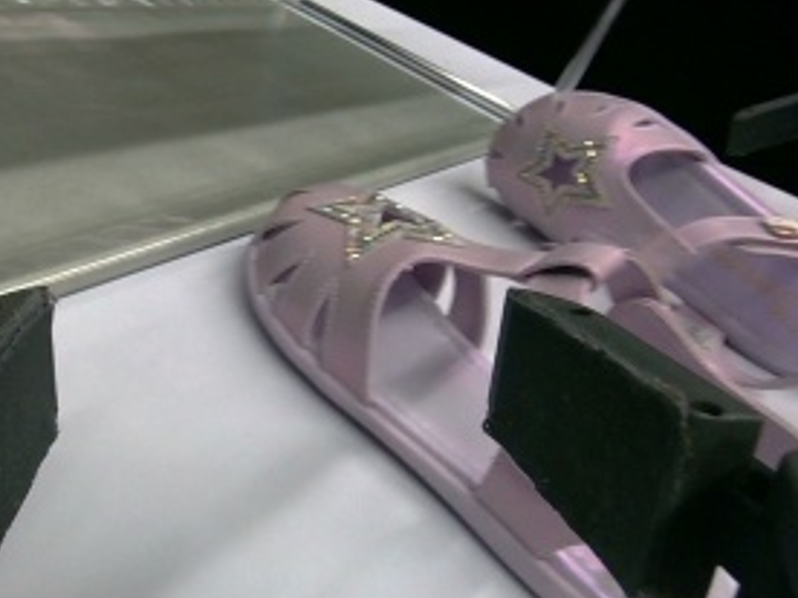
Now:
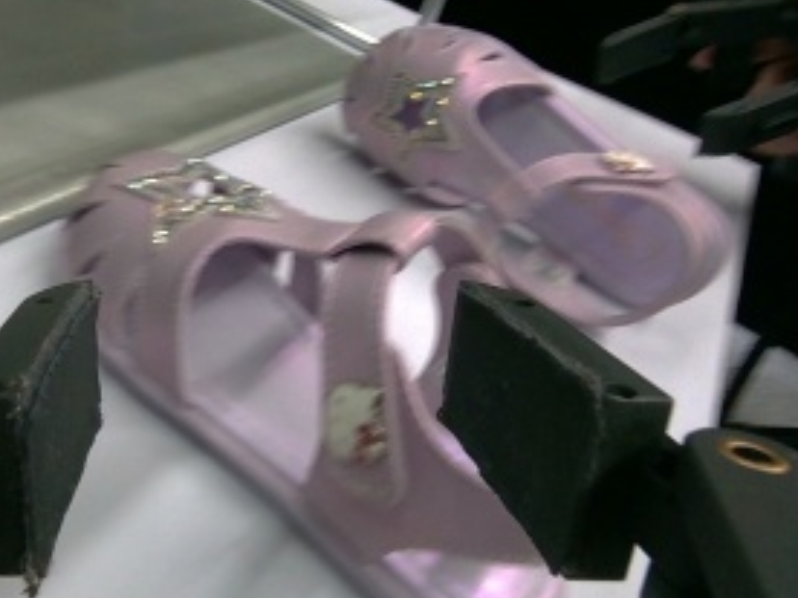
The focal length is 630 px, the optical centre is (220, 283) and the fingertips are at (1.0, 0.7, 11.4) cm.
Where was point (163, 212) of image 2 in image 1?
[356, 232]
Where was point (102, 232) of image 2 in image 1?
[298, 247]
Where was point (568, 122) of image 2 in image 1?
[721, 188]
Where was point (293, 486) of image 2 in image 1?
[467, 485]
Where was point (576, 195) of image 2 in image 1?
[728, 259]
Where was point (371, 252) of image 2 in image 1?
[563, 274]
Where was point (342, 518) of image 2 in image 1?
[514, 518]
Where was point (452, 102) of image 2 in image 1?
[603, 162]
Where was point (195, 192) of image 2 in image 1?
[377, 219]
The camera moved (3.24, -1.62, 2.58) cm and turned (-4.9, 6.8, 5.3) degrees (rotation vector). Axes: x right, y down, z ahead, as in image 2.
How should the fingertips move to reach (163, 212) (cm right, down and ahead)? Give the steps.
In image 1: (356, 232)
Lens distortion: small
With the camera's turn undone = (356, 232) rotated by (4.9, -6.8, -5.3) degrees = (273, 170)
Parallax in x = 273 − 163 = 110 px
Pixels from centre = 273 − 220 = 53 px
Depth = (focal length × move right − pixels from centre × move ahead) / parallax = (630 × 3.24 − 53 × 2.58) / 110 = (2041.2 − 136.74) / 110 = 1904.46 / 110 = 17.3 cm
Right of the camera = (x − centre x) × depth / focal length = (163 − 220) × 17.3 / 630 = -1.6 cm
Down from the camera = (y − centre y) × depth / focal length = (212 − 283) × 17.3 / 630 = -1.9 cm
From the fingertips = (right, down, depth) − fingertips = (-1.6, -1.9, 17.3) − (1.0, 0.7, 11.4) = (-2.6, -2.6, 5.9) cm
Between the fingers? no
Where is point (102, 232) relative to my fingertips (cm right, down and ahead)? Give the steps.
In image 1: (298, 247)
Lens distortion: small
With the camera's turn undone = (298, 247) rotated by (4.9, -6.8, -5.3) degrees = (217, 189)
Parallax in x = 217 − 102 = 115 px
Pixels from centre = 217 − 220 = -3 px
Depth = (focal length × move right − pixels from centre × move ahead) / parallax = (630 × 3.24 − (-3) × 2.58) / 115 = (2041.2 − (-7.74)) / 115 = 2048.94 / 115 = 17.8 cm
Right of the camera = (x − centre x) × depth / focal length = (102 − 220) × 17.8 / 630 = -3.3 cm
Down from the camera = (y − centre y) × depth / focal length = (232 − 283) × 17.8 / 630 = -1.4 cm
From the fingertips = (right, down, depth) − fingertips = (-3.3, -1.4, 17.8) − (1.0, 0.7, 11.4) = (-4.3, -2.1, 6.4) cm
Between the fingers? no
